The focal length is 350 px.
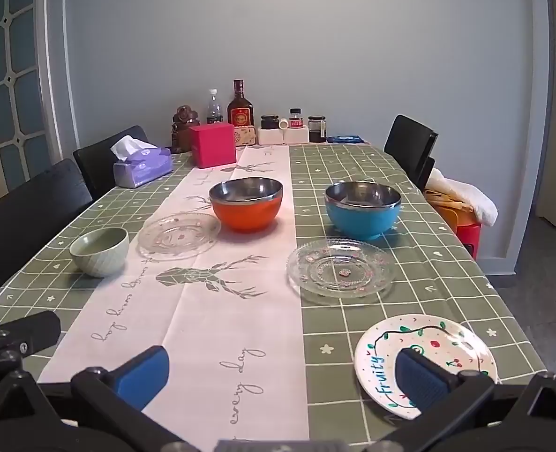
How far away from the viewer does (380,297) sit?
42.7 cm

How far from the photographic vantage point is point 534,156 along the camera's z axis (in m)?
1.333

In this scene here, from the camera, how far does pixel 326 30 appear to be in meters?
1.221

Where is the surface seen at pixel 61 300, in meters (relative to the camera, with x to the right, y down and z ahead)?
(-0.325, 0.103, 0.446)

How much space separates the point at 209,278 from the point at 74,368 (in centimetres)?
22.8

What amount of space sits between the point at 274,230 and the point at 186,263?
16.8 centimetres

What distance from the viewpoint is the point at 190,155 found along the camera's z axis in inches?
48.47

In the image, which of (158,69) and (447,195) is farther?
(158,69)

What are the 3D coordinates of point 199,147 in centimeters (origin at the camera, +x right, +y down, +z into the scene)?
(-23.3, -23.8, 102.7)

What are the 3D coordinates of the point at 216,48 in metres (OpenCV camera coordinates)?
(-0.241, -0.708, 1.261)

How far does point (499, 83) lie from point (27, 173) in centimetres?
244.7

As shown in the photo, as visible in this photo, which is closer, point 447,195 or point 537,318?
point 447,195

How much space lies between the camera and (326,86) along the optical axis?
51.68 inches

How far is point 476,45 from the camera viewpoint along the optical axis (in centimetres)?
118.4

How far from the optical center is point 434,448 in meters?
0.050

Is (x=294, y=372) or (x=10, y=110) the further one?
(x=10, y=110)

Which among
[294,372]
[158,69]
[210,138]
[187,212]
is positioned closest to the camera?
[294,372]

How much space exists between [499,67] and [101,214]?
5.272 ft

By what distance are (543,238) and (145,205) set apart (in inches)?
105.07

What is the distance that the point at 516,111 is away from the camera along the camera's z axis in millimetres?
1279

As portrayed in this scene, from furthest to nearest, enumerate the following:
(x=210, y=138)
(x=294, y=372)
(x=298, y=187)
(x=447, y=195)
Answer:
(x=447, y=195), (x=210, y=138), (x=298, y=187), (x=294, y=372)

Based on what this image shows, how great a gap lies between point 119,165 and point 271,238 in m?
0.580

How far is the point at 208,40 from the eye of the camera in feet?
4.089
